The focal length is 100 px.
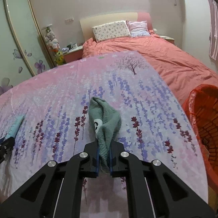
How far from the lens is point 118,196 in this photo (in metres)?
0.089

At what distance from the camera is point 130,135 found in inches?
5.56

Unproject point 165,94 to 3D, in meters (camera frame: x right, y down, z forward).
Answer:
(0.111, -0.028, 0.181)

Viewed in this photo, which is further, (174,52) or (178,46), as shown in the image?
(178,46)

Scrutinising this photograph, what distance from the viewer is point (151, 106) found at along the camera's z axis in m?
0.167

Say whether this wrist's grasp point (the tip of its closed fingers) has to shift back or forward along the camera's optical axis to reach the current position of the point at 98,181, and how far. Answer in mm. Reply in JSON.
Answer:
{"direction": "back", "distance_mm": 25}

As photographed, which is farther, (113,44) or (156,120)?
(113,44)

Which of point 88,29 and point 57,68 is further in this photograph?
point 88,29

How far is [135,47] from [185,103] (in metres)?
1.225

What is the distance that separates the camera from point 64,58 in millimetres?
1681

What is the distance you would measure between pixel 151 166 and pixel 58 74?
372 mm

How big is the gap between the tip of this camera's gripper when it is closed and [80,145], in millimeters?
43

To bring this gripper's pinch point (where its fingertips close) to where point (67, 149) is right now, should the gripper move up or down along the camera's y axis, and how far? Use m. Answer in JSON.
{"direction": "down", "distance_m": 0.026}

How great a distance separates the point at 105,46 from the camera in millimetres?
1319

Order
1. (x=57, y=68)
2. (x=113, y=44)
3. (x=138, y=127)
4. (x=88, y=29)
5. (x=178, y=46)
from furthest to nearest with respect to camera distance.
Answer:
(x=178, y=46) > (x=88, y=29) > (x=113, y=44) > (x=57, y=68) > (x=138, y=127)

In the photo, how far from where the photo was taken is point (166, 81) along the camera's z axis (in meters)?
0.603

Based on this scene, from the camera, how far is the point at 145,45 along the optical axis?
47.14 inches

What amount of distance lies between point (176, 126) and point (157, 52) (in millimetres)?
1176

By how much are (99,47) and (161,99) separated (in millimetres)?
1465

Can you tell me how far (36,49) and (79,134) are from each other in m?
2.056

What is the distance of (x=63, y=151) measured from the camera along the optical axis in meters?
0.138

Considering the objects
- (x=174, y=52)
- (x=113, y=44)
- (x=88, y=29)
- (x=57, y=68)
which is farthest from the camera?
(x=88, y=29)

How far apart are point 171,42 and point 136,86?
241.3 centimetres

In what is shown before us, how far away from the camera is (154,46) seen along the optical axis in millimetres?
1131

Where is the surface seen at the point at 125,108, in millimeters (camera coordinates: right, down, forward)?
(27, -2, 174)

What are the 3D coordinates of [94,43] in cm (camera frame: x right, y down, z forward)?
(-22.6, -111.9, 148.7)

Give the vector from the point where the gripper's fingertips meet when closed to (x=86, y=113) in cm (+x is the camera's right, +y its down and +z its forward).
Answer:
(-3.5, -2.9, 5.1)
